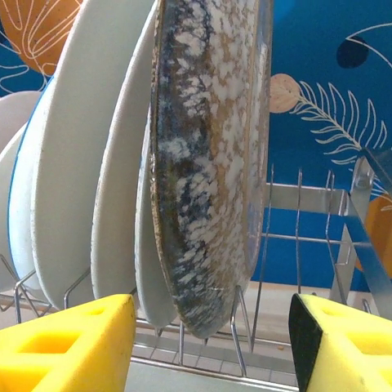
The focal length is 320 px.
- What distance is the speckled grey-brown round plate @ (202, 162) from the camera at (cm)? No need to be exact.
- It's roughly 10 centimeters from the lens.
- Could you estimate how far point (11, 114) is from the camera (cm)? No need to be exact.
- The depth is 24 centimeters.
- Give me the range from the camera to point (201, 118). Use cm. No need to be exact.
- Its depth is about 10 centimeters.
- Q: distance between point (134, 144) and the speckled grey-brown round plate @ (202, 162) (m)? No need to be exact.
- Estimated: 0.03 meters.
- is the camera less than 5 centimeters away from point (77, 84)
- No.
